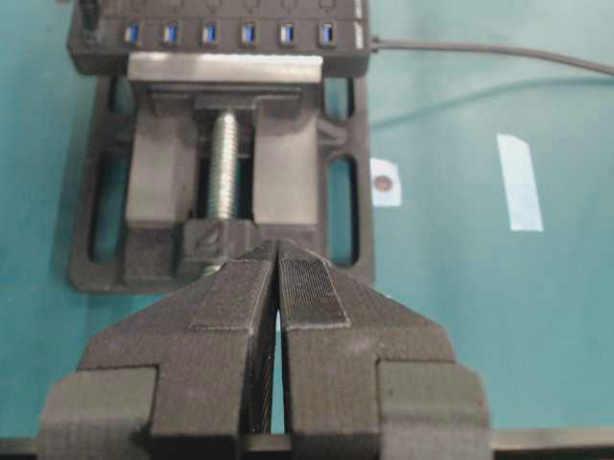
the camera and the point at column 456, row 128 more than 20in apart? No.
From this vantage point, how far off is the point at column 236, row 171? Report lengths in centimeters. 30.7cm, roughly.
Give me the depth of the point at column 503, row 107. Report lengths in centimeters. 37.1cm or so.
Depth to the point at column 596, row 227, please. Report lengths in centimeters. Approximately 33.9cm.
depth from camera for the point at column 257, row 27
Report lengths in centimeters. That's 31.2cm.
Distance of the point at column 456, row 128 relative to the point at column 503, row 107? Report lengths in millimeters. Looks like 34mm.
